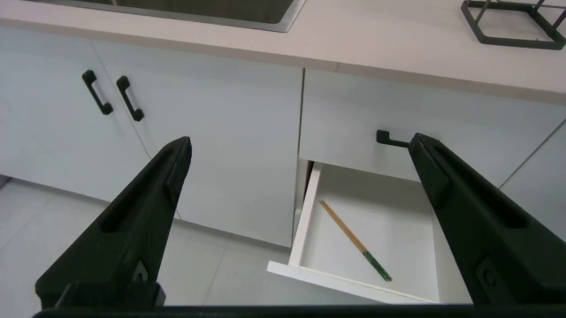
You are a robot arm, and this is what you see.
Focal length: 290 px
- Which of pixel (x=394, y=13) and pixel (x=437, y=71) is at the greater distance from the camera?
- Pixel (x=394, y=13)
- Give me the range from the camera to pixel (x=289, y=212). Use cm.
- 74.0 cm
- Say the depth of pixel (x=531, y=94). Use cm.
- 37.1 cm
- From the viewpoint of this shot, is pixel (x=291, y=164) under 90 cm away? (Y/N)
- Y
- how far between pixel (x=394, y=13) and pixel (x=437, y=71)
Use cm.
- 17.2 cm
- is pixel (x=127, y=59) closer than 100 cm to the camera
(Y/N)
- Y
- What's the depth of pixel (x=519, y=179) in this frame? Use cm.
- 50.0 cm
